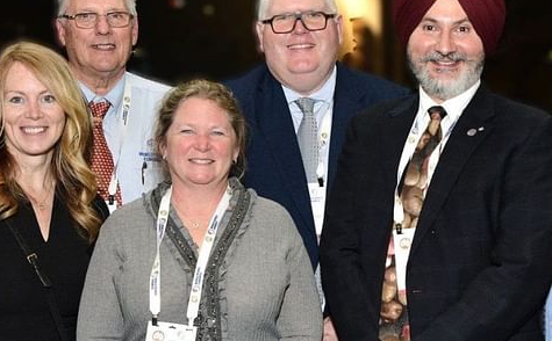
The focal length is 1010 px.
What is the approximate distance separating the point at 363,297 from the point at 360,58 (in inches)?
411

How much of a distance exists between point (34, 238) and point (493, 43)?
1.56 metres

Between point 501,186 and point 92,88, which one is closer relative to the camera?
point 501,186

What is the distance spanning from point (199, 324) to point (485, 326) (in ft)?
2.72

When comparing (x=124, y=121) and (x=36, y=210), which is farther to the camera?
(x=124, y=121)

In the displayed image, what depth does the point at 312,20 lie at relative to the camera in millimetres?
3811

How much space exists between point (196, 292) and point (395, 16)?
108 centimetres

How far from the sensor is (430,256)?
2891 mm

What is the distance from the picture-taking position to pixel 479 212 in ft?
9.46

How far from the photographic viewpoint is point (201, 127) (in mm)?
3114

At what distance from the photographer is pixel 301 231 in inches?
143

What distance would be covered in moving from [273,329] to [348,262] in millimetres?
306

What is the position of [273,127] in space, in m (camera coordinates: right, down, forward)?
(-0.01, -0.16, 3.78)

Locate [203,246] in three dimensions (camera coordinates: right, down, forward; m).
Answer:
(-0.21, 0.23, 3.03)

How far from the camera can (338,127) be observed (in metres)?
3.80

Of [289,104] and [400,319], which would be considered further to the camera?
[289,104]

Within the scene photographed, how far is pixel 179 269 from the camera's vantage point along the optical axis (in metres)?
3.02

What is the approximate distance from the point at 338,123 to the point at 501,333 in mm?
1258

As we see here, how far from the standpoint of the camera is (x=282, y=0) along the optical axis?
3.82 m

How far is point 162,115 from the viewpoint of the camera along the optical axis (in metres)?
3.23

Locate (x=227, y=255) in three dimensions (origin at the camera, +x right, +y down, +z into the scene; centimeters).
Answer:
(-15, 26, 303)
